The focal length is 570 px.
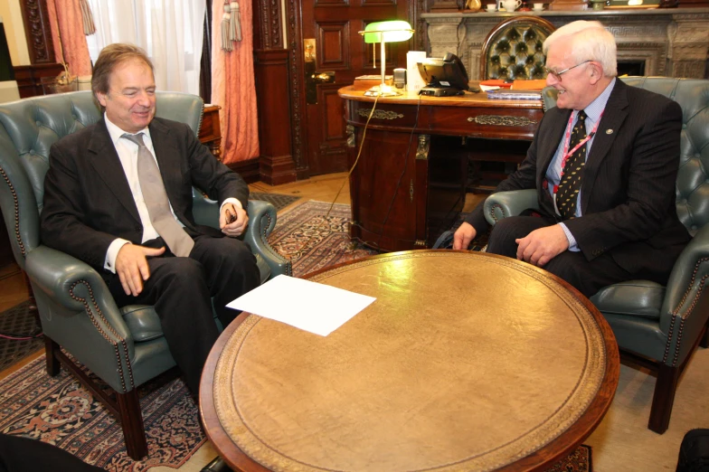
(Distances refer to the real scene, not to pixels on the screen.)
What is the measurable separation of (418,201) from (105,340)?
1732 mm

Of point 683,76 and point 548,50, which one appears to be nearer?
point 548,50

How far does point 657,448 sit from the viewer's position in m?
1.71

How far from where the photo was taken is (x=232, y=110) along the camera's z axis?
452 centimetres

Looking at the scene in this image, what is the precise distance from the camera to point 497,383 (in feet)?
3.58

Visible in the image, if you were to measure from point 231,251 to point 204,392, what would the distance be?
787mm

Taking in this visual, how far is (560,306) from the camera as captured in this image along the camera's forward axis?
1401mm

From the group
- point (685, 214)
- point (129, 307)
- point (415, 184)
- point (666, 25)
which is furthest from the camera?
point (666, 25)

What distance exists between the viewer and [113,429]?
1.86 metres

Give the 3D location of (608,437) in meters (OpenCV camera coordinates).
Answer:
(0.78, 0.62, 1.76)

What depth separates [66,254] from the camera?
1.73 metres

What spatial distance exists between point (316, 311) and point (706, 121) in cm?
156

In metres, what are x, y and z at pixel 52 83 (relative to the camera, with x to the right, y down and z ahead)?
(-1.53, -0.77, 2.90)

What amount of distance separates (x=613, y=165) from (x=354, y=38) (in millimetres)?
3490

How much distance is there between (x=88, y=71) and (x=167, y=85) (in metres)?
0.75

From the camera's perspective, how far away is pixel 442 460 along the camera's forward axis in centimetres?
90

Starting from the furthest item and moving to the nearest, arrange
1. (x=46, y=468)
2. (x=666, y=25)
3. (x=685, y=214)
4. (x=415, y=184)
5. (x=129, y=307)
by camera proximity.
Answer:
(x=666, y=25)
(x=415, y=184)
(x=685, y=214)
(x=129, y=307)
(x=46, y=468)

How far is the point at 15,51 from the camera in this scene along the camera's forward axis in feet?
10.1

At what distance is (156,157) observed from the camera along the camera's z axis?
2.03 m

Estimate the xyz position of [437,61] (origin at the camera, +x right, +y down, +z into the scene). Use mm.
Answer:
(411, -865, 2838)

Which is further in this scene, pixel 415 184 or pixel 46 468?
pixel 415 184

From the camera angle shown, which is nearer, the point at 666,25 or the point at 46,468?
the point at 46,468

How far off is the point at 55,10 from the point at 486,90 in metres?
2.41
